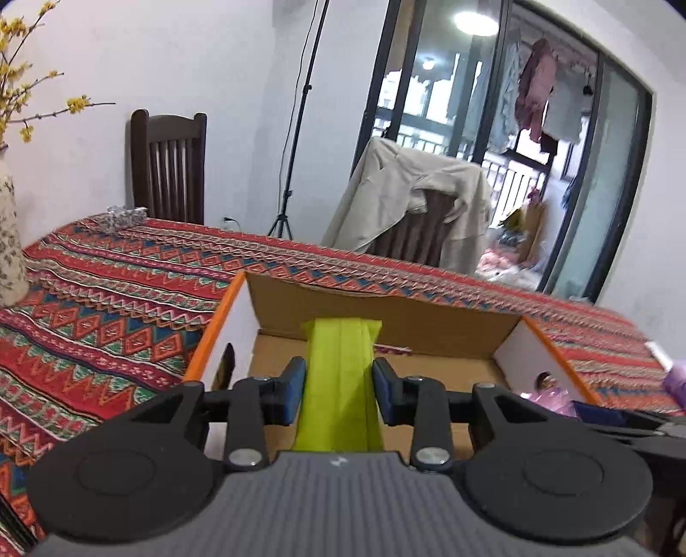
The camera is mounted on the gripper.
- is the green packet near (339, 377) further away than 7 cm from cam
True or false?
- true
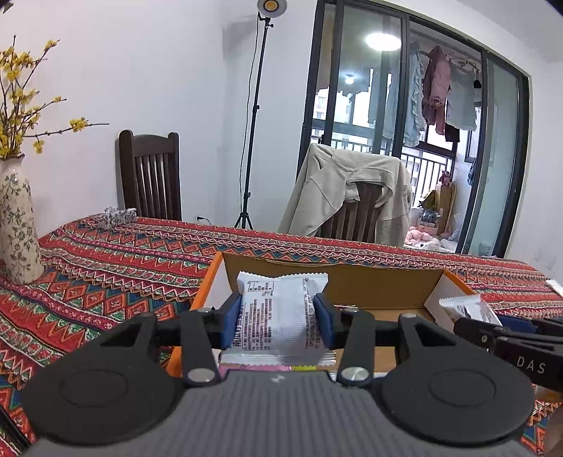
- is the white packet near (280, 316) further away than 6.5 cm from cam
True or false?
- true
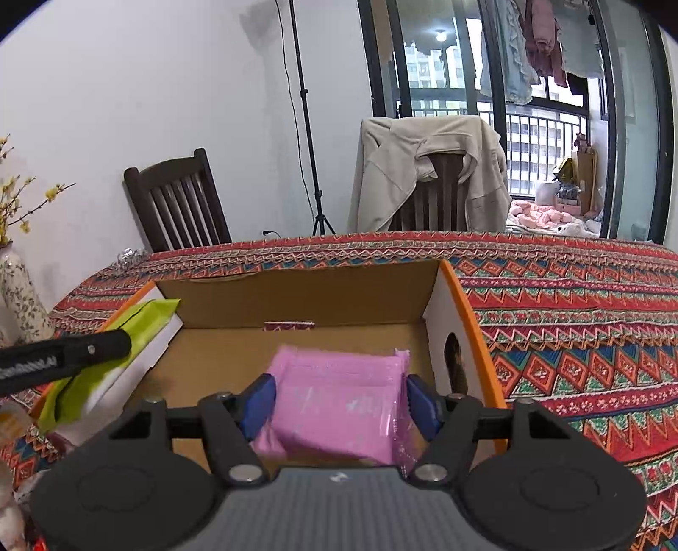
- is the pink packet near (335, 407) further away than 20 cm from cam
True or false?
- false
